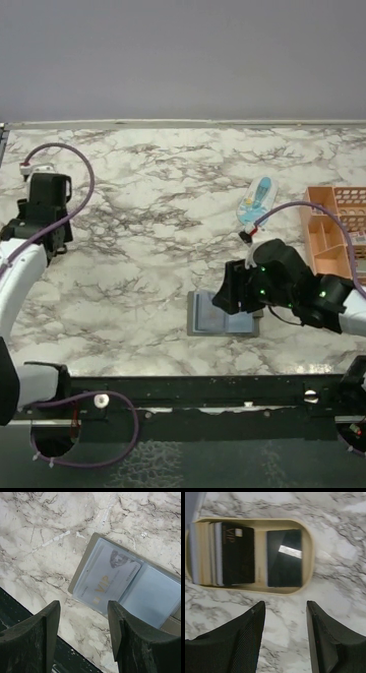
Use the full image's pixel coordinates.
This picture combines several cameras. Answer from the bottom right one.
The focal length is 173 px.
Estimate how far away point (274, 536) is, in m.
0.261
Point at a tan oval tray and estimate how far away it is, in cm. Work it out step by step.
Location: (307, 560)
Edge pixels: (186, 554), (313, 557)
Size in pixels = sqrt((313 - 186)^2 + (557 - 554)^2) = 127 px
Physical size ≈ 18.6 cm
Distance from the camera = focal length * physical size / size in pixels = 173 * 18.6 / 127 = 25.3 cm
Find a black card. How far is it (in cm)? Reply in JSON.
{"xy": [284, 558], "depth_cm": 26.1}
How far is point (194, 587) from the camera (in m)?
0.302
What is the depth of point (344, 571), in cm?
25.8
